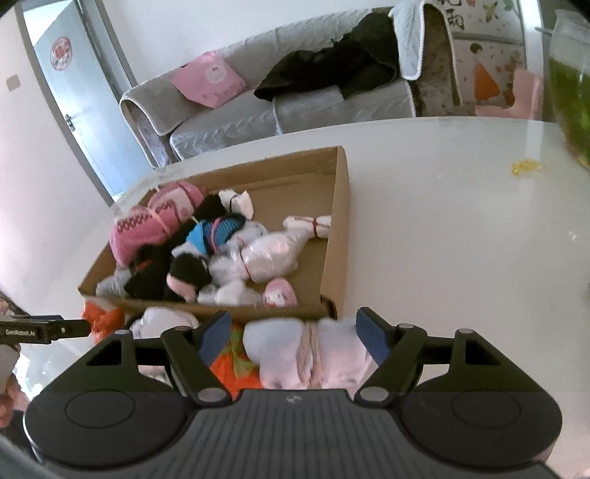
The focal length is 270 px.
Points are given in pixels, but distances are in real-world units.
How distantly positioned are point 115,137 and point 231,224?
2.349 metres

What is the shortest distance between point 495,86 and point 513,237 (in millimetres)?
1287

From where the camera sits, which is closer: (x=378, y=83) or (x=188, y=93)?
(x=378, y=83)

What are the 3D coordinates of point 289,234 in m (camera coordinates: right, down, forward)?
(-0.004, -0.016, 0.250)

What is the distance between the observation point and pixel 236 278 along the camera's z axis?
9.43 inches

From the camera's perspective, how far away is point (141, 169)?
2.065m

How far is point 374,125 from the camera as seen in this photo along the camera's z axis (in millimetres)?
454

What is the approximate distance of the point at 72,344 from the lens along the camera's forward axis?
0.285 meters

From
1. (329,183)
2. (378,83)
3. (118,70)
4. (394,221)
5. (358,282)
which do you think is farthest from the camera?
(118,70)

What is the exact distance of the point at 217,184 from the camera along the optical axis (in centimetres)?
39.5

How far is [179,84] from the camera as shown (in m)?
1.268

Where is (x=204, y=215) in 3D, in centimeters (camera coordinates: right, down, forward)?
(-10.3, -4.3, 30.5)

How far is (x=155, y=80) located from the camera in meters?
1.186

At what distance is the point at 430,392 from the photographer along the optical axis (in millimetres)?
53

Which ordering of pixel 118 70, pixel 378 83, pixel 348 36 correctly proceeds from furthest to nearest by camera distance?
1. pixel 118 70
2. pixel 348 36
3. pixel 378 83

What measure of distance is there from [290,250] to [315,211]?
87 mm

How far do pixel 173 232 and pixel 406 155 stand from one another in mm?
338

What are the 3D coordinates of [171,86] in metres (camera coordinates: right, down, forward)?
(-0.694, -0.948, 1.243)

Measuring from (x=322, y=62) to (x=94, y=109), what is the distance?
1977mm

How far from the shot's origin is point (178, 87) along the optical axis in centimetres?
127.0

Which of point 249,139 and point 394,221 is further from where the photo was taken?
point 249,139

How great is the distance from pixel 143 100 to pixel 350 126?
120.4 centimetres
